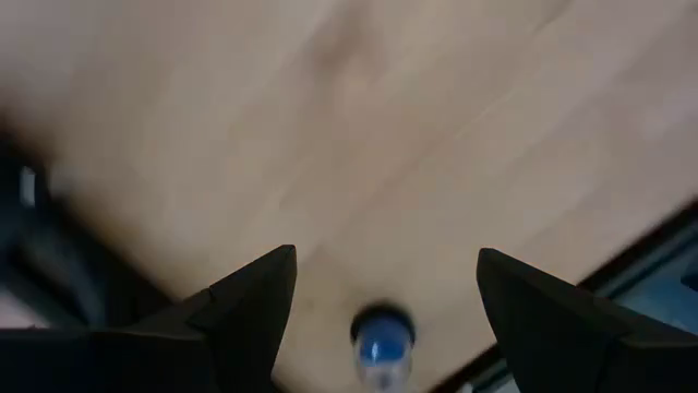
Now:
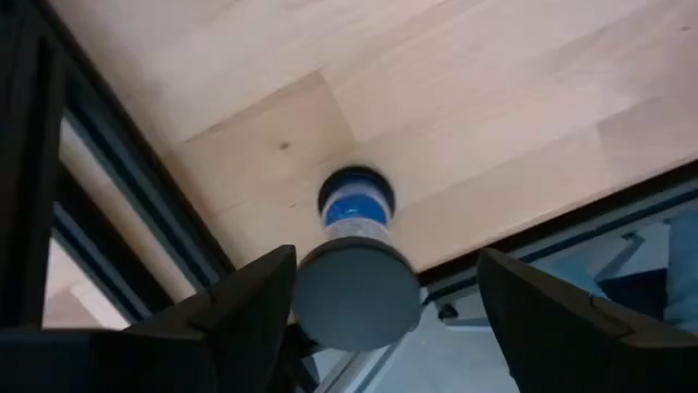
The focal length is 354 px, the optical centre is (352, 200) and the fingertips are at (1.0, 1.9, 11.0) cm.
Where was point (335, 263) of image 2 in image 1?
out of view
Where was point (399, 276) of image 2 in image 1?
out of view
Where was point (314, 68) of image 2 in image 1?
[316, 245]
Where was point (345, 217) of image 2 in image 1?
[372, 363]
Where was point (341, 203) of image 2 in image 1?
[369, 348]
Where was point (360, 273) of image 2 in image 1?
out of view
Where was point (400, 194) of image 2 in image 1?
[418, 316]
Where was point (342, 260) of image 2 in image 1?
out of view
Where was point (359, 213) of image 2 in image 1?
[382, 355]
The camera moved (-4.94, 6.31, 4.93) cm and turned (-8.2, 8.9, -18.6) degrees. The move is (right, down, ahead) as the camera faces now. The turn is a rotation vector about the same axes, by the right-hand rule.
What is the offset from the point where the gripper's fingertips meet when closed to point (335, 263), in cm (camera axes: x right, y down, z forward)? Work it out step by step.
Same point in image 1: out of view, so can't triangulate
Depth by eye ≈ 12.1 cm
Right of the camera = (x - centre x) × depth / focal length = (335 - 352) × 12.1 / 354 = -0.6 cm
Down from the camera = (y - centre y) × depth / focal length = (263 - 200) × 12.1 / 354 = 2.2 cm
Offset = (right, down, depth) - fingertips = (-0.6, 2.2, 12.1) - (1.0, 1.9, 11.0) = (-1.6, 0.3, 1.1) cm
Between the fingers? maybe
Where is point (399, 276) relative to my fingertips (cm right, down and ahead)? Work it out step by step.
Same point in image 1: out of view, so can't triangulate
Depth by eye ≈ 12.2 cm
Right of the camera = (x - centre x) × depth / focal length = (399 - 352) × 12.2 / 354 = 1.6 cm
Down from the camera = (y - centre y) × depth / focal length = (276 - 200) × 12.2 / 354 = 2.6 cm
Offset = (right, down, depth) - fingertips = (1.6, 2.6, 12.2) - (1.0, 1.9, 11.0) = (0.6, 0.7, 1.2) cm
Between the fingers? maybe
